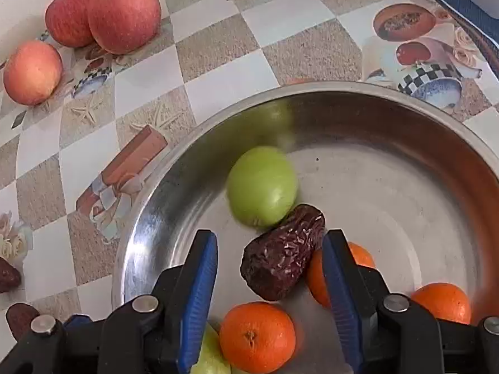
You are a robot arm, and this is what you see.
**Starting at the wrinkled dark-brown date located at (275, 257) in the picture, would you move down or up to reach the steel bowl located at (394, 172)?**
up

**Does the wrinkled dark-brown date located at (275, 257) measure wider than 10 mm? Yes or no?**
yes

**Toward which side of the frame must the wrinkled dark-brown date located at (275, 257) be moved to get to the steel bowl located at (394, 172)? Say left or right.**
right

